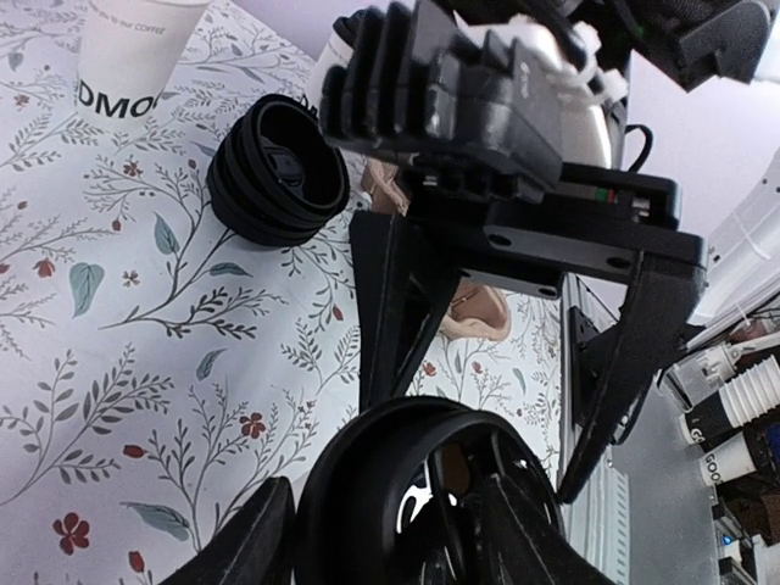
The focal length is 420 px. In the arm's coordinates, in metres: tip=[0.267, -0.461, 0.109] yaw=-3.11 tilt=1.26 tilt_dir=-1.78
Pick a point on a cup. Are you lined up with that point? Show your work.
Cup: pixel (134, 39)
Spot straight below the gripper: (388, 496)
Offset right in the image: about -0.160 m
Offset up in the image: about 0.207 m
Image right, in the arm's axes = (cos(yaw), sin(yaw)) = (cos(-3.11), sin(-3.11)) = (-1.000, -0.032)
Image up, in the arm's axes = (-sin(yaw), cos(yaw)) = (0.032, -1.000)
Move = offset right * image right + offset up * image up = -0.160 * (-1.000, -0.032) + 0.207 * (0.032, -1.000) = (0.167, -0.202) m
New position = tip + move = (0.267, -0.461) + (0.167, -0.202) = (0.434, -0.663) m
Distance to move = sqrt(0.167^2 + (-0.202)^2) = 0.262 m
Lined up (within 0.02 m)? 0.262 >= 0.02, so no
